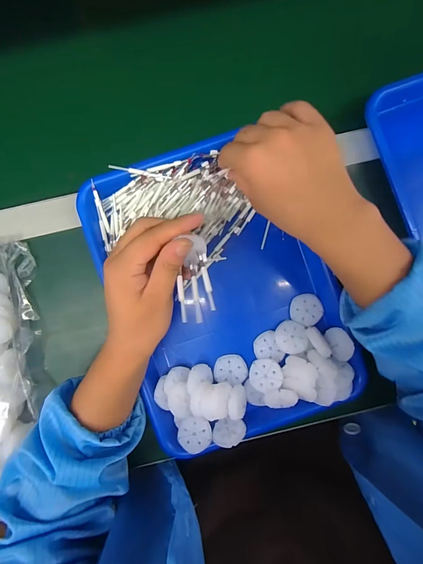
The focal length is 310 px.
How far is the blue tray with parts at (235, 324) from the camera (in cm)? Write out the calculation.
Edges: (171, 152), (272, 432)
Physical size ≈ 34.3 cm
Apparent size = √((272 - 171)² + (432 - 152)²) = 298 px
Depth = focal length · physical size / apparent size = 310 · 34.3 / 298 = 35.7 cm
